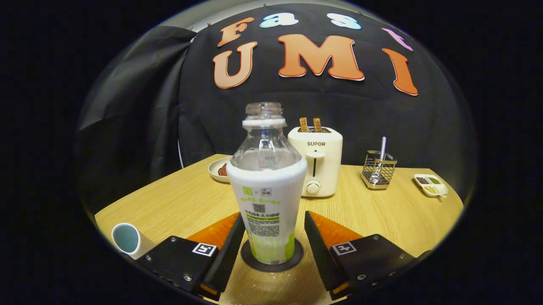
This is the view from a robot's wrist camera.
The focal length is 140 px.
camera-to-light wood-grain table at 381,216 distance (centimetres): 17
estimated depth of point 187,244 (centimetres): 6
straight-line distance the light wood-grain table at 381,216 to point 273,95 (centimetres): 54
